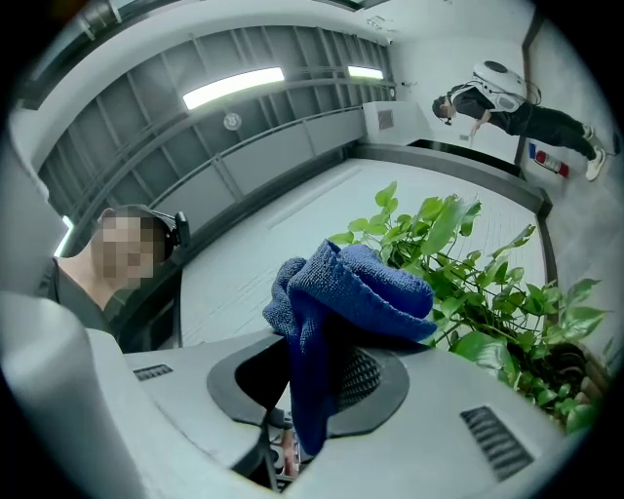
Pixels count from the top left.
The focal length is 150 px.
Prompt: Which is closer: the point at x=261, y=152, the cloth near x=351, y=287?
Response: The cloth near x=351, y=287

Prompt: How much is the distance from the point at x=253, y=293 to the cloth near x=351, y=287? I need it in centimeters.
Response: 128.3 centimeters

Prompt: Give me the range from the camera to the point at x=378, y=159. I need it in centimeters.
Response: 221.9 centimeters

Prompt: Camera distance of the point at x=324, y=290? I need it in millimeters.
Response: 79 millimeters

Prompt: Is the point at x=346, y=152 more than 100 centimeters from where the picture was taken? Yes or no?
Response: Yes

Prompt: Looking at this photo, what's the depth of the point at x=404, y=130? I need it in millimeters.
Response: 2191 millimeters

